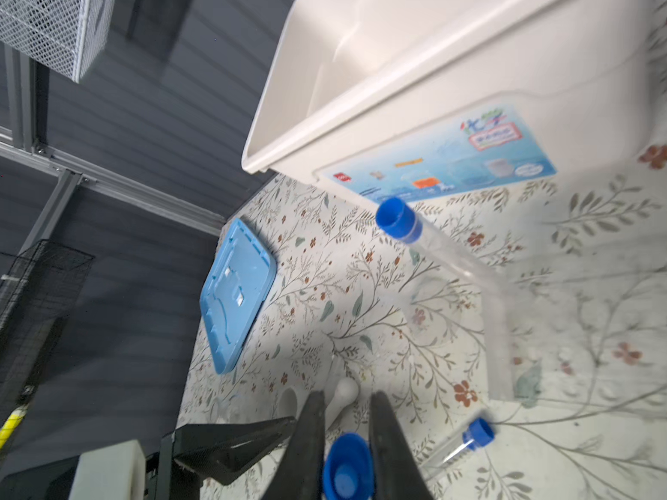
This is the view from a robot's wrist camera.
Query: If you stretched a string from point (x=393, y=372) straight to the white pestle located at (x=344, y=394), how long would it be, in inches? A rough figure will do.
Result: Approximately 2 inches
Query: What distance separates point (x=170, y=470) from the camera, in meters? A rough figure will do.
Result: Approximately 0.19 meters
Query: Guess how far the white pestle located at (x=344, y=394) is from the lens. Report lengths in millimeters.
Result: Approximately 308 millimeters
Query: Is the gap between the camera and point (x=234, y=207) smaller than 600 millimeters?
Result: No
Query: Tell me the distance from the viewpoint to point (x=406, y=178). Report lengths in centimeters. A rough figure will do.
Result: Approximately 26 centimeters
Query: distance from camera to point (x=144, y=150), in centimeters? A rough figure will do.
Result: Approximately 73 centimeters
